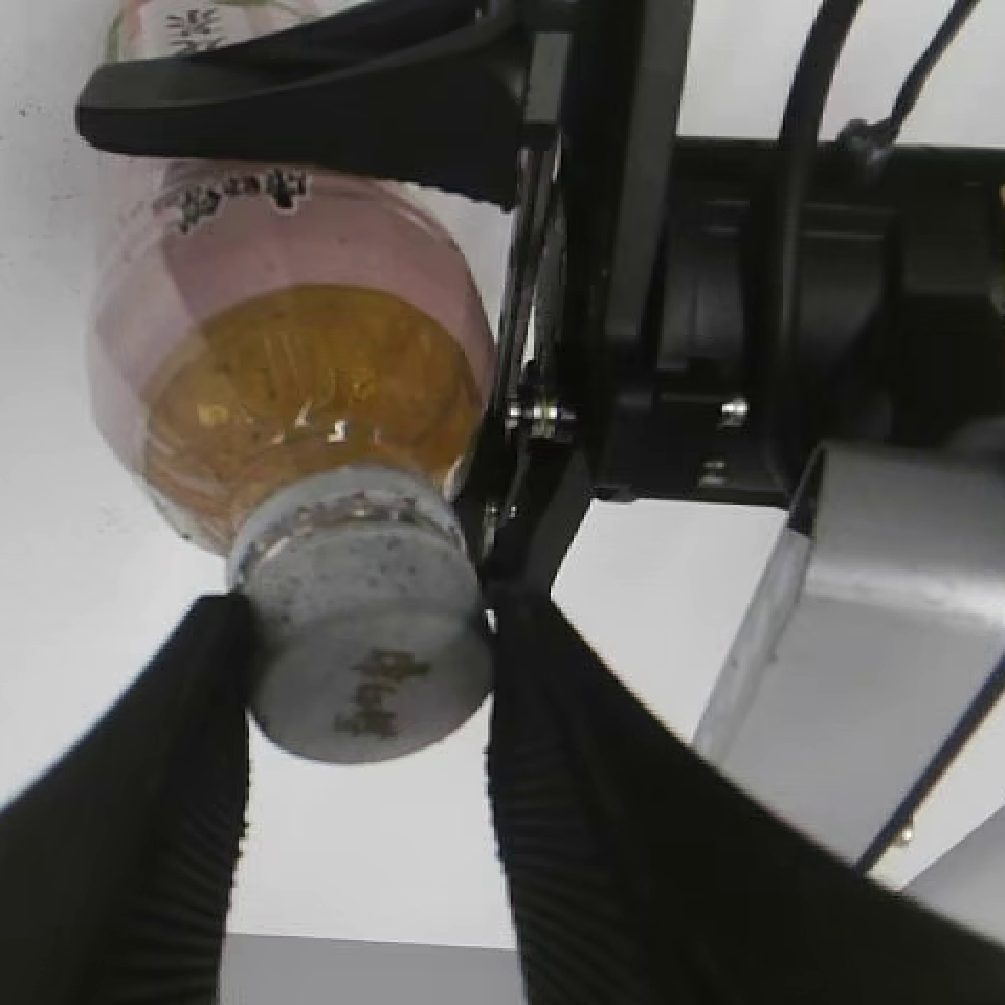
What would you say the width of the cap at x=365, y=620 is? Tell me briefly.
Just about 0.025 m.
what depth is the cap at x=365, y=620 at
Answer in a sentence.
I'd estimate 0.111 m.
